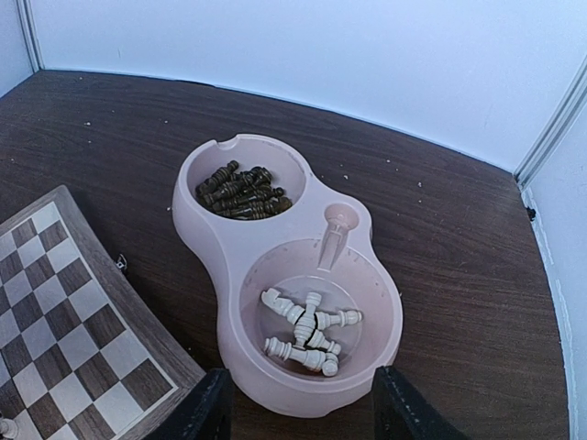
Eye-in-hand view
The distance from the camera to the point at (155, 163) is 37.1 cm.
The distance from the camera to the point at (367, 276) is 26.4 cm.
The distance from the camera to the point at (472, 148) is 52.9 cm.
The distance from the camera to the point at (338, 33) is 43.5 cm.
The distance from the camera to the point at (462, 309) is 29.9 cm.
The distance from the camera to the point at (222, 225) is 26.2 cm.
